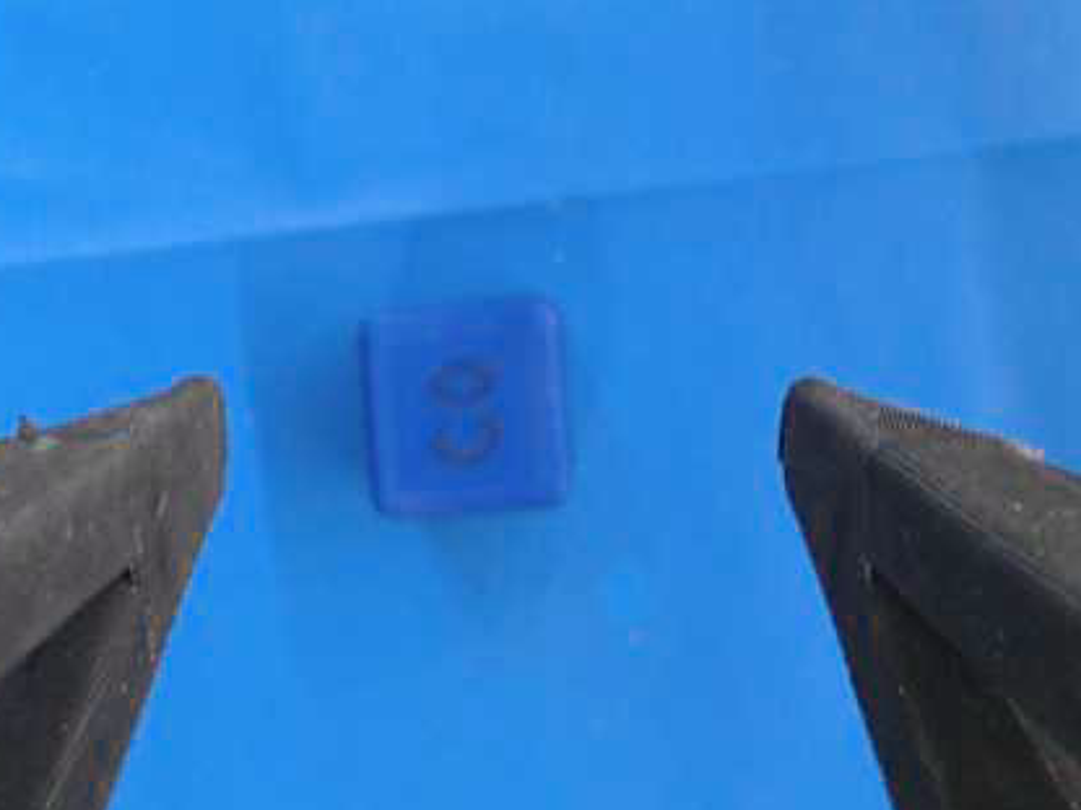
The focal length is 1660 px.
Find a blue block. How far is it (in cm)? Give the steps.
Location: (466, 408)
Opposite edges: (458, 301), (472, 513)
Apparent span = √((472 − 458)² + (513 − 301)²) = 212 px
Real span ≈ 4.2 cm
Depth = focal length × real span / apparent span = 1660 × 4.2 / 212 = 32.9 cm
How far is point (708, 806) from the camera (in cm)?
36.7
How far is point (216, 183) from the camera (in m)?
0.368
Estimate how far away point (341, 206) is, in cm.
36.8
